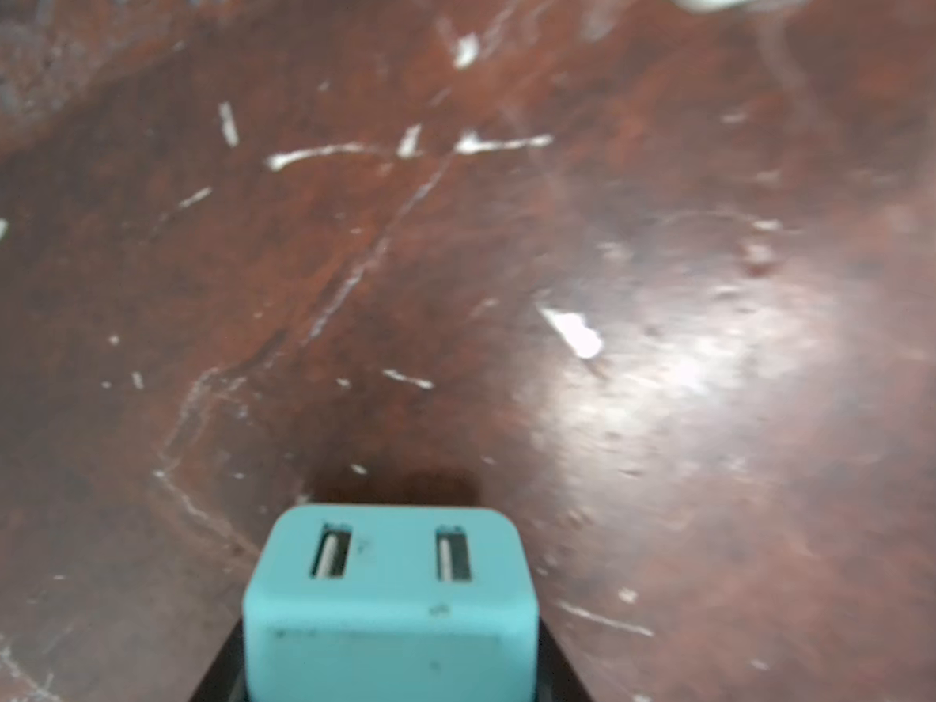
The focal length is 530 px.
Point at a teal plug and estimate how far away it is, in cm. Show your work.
Position in the image: (389, 598)
Edge pixels: (245, 663), (536, 663)
Span in the image = 536 - 245 = 291 px
Actual span: about 3.8 cm
Distance = focal length * actual span / span in the image = 530 * 3.8 / 291 = 6.9 cm
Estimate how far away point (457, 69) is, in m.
0.081
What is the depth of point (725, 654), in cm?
10.3
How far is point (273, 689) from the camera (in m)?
0.070
